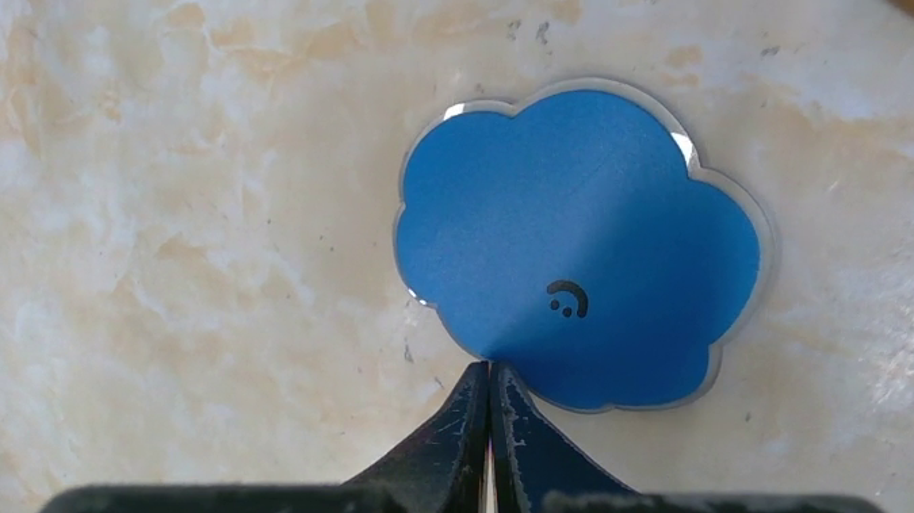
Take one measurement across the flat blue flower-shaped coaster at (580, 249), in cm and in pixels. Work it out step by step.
True size: about 8.5 cm
Edge pixels: (422, 138), (733, 332)
Apparent size = sqrt((733 - 422)^2 + (332 - 138)^2) = 367 px
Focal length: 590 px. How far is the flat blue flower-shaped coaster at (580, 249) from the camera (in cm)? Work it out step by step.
Depth = focal length * true size / apparent size = 590 * 8.5 / 367 = 13.7 cm
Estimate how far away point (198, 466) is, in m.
0.209
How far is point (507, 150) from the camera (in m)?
0.135
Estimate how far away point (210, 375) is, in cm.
19.5
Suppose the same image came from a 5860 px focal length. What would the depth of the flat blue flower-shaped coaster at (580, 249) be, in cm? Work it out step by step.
Depth = focal length * true size / apparent size = 5860 * 8.5 / 367 = 135.7 cm
